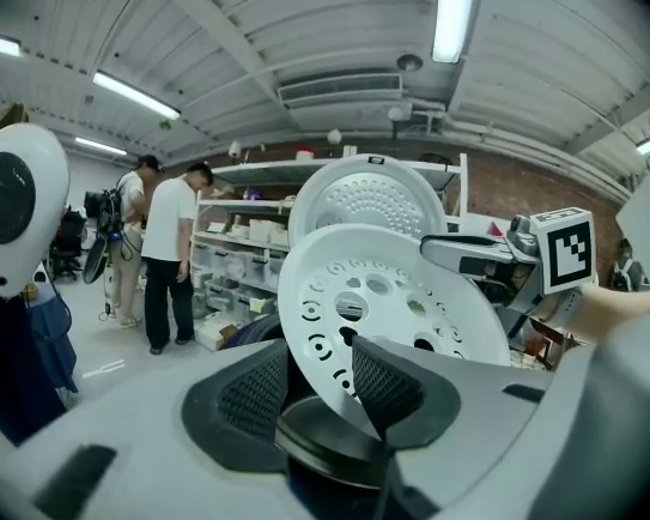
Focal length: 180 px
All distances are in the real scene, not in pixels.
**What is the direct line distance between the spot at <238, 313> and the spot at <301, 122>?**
2.32m

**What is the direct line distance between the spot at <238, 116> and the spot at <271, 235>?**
2.17m

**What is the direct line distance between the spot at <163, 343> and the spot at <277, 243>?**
1.44m

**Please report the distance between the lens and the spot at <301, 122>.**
1.85m

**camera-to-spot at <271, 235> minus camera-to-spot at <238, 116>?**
-0.49m

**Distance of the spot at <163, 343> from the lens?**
1.23m

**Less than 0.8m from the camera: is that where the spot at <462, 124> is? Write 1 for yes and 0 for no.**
0

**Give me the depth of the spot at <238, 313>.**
1.74m

